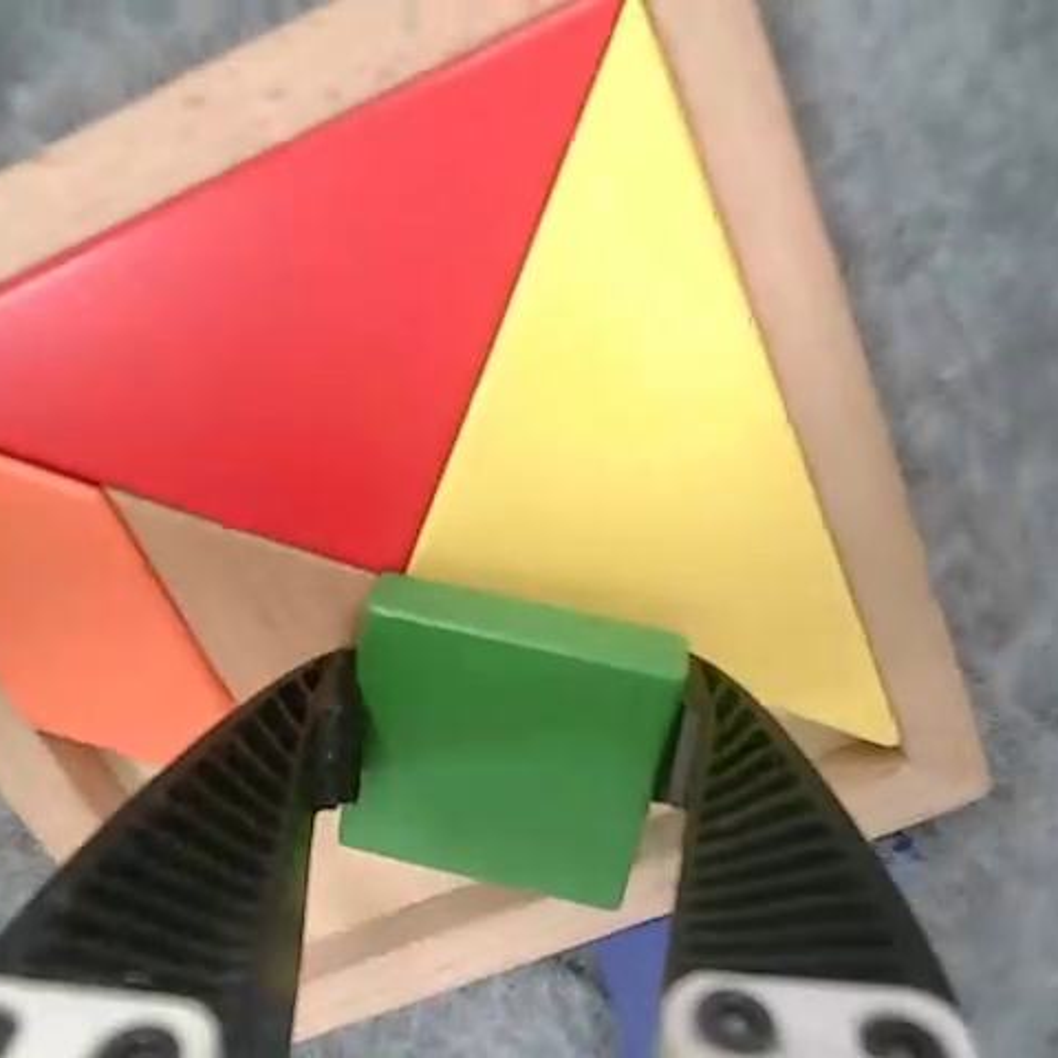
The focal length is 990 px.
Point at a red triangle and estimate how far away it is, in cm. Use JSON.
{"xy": [228, 351], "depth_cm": 11.6}
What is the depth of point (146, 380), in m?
0.12
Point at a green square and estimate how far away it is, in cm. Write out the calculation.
Pixel: (516, 739)
Opposite edges: (367, 709), (657, 775)
Size in the image = √((657 − 367)² + (775 − 709)²) = 297 px
True size ≈ 3.6 cm
Distance = focal length × true size ÷ size in the image = 990 × 3.6 ÷ 297 = 12.0 cm
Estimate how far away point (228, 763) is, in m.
0.10
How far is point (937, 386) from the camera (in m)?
0.12
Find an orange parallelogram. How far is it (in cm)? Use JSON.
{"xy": [7, 574], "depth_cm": 12.5}
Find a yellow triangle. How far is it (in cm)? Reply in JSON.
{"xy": [649, 441], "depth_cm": 12.0}
